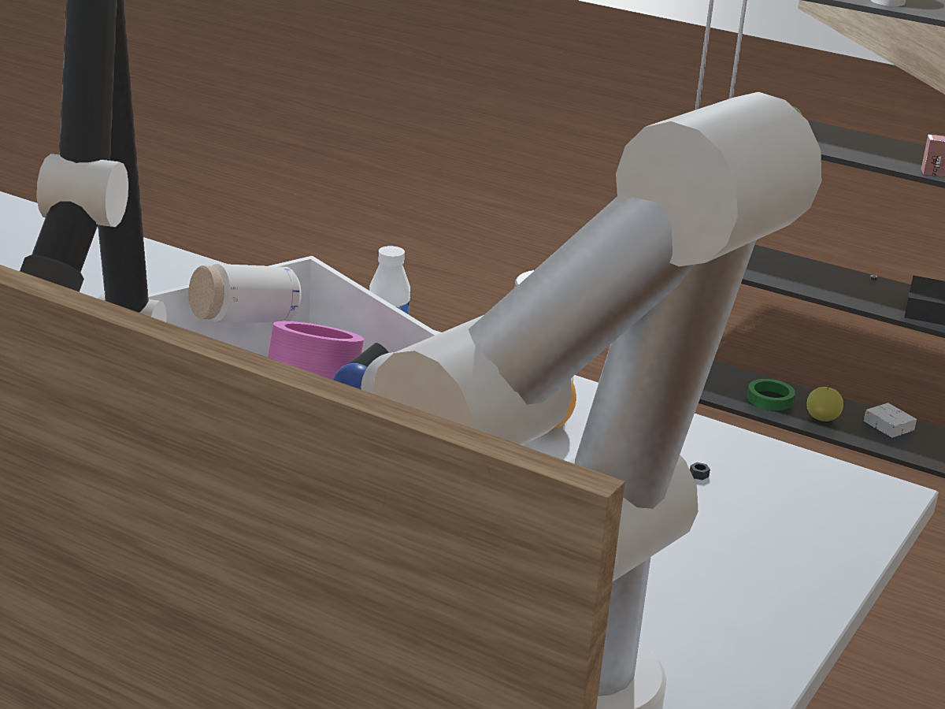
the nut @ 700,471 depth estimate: 1.73 m
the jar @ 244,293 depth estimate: 1.78 m
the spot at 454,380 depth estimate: 1.11 m
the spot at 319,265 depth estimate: 1.89 m
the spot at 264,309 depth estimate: 1.80 m
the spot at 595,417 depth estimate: 1.23 m
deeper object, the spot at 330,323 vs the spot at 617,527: The spot at 330,323
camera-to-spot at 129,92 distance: 1.48 m
